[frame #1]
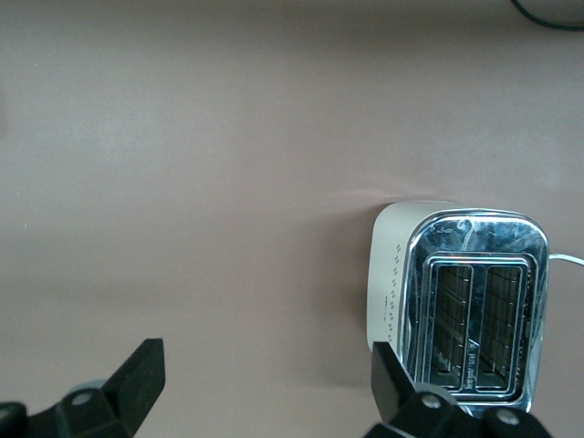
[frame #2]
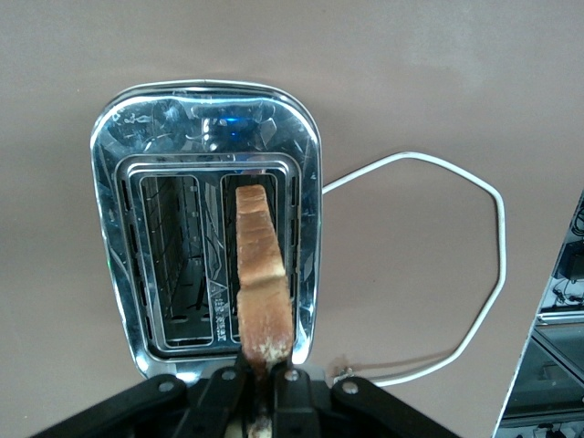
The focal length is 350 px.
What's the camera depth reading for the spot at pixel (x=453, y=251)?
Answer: about 19.5 inches
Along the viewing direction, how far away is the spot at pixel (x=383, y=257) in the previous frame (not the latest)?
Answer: about 17.6 inches
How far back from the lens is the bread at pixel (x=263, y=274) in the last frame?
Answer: about 5.5 inches
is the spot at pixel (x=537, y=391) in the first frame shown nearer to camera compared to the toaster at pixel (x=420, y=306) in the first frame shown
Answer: nope
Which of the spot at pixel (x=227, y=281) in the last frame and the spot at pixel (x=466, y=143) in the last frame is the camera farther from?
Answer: the spot at pixel (x=466, y=143) in the last frame
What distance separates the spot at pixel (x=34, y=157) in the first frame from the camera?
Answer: about 20.5 inches
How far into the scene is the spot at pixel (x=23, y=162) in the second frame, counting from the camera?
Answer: about 15.0 inches
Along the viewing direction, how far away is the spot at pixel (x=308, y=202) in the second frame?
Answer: about 9.9 inches
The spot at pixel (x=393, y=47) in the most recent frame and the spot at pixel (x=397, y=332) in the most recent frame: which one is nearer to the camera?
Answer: the spot at pixel (x=393, y=47) in the most recent frame
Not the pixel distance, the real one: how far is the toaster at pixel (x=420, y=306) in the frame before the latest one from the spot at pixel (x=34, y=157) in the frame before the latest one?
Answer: about 22.4 inches
